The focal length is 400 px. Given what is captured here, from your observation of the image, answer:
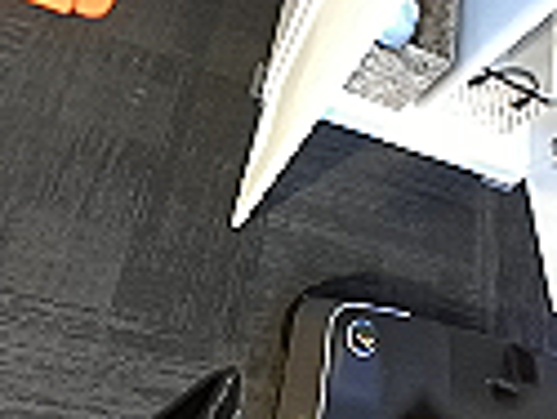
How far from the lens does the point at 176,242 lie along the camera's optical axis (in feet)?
2.850

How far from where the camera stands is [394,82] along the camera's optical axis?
0.973m

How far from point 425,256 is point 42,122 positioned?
0.961 metres

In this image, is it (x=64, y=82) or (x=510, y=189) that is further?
(x=510, y=189)

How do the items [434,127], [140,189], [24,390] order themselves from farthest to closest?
1. [434,127]
2. [140,189]
3. [24,390]

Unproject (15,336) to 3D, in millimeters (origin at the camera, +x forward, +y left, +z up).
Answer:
(733, 481, -233)

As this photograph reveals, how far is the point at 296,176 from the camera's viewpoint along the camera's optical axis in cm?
100.5

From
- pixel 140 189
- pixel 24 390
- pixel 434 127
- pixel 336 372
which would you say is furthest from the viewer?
pixel 434 127

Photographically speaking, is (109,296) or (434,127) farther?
(434,127)

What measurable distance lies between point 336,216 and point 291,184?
5.39 inches

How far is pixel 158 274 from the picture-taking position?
2.748 feet

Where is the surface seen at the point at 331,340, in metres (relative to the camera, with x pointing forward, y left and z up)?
(0.618, -0.084, -0.206)

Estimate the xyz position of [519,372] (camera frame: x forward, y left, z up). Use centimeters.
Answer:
(72.7, -45.3, -30.6)

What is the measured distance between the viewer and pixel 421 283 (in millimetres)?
1014

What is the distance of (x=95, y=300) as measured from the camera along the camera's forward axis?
78.9 cm

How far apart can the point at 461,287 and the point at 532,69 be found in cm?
64.2

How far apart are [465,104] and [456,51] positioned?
0.199m

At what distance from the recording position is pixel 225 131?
98.5cm

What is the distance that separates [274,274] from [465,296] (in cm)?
53.0

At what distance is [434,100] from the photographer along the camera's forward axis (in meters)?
1.013

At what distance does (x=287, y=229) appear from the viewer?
3.127 feet

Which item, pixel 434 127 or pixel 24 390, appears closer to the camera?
pixel 24 390

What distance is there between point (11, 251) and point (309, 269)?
2.010ft
